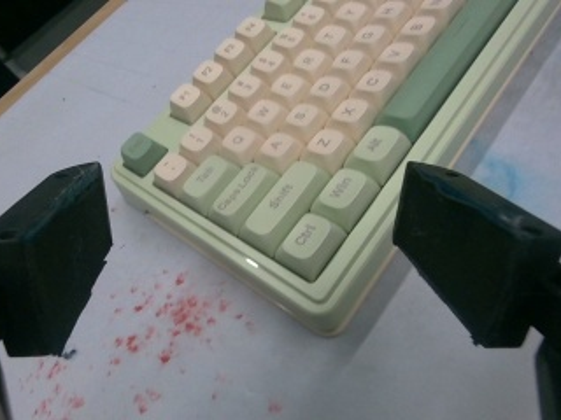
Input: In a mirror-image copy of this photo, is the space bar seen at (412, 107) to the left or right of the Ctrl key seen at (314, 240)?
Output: Left
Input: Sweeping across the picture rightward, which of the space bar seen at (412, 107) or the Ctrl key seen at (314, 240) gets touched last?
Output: The space bar
